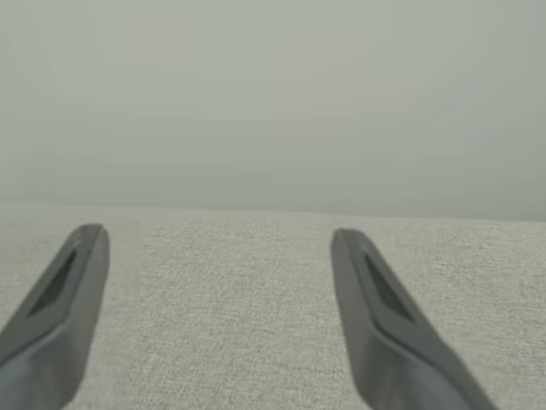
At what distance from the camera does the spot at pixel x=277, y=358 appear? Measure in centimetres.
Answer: 29.9 centimetres
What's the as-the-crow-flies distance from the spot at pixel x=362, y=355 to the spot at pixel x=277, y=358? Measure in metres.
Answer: 0.219 metres
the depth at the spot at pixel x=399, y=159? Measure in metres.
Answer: 0.662 metres
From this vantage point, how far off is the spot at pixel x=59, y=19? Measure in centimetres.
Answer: 66.6 centimetres
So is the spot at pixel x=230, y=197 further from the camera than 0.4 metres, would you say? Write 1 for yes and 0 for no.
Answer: 1
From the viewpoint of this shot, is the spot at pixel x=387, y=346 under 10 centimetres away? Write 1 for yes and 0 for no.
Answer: 1
